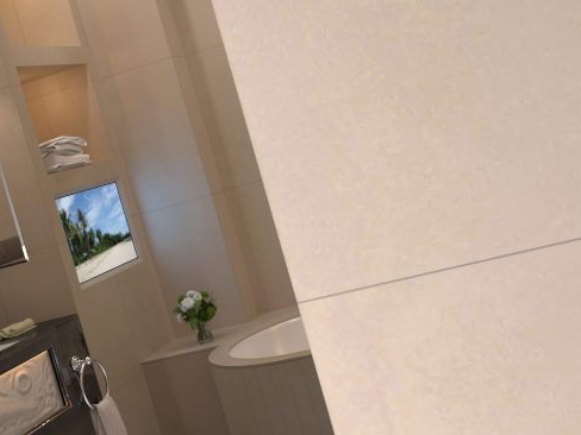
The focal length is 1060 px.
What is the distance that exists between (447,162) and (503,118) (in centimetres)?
6

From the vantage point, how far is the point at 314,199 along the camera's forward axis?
91 centimetres

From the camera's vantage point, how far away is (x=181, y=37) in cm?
481

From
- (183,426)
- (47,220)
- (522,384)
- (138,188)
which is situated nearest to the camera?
(522,384)

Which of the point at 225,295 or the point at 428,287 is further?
the point at 225,295

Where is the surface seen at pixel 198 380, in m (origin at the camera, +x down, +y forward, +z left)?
(0.69, 4.47, 0.39)

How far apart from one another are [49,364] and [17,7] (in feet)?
5.88

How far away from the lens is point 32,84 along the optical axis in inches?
189

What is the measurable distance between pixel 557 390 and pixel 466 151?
0.70 ft

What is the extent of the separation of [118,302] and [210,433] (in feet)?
2.22

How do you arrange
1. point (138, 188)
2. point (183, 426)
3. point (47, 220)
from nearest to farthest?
point (47, 220) < point (183, 426) < point (138, 188)

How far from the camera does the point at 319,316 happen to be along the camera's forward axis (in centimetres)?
93

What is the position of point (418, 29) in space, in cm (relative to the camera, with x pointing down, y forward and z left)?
(-15, 86, -10)

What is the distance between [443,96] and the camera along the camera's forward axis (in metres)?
0.87

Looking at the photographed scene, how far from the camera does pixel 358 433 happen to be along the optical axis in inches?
36.7

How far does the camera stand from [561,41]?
2.73 ft

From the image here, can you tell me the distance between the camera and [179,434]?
4.53 m

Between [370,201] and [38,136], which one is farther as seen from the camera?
[38,136]

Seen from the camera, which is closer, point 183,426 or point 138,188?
point 183,426

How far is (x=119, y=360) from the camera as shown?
437 centimetres

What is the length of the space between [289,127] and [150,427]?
3.74 m

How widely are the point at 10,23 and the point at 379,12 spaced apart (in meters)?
4.21

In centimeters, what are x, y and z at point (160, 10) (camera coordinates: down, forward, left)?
(-92, 468, 58)
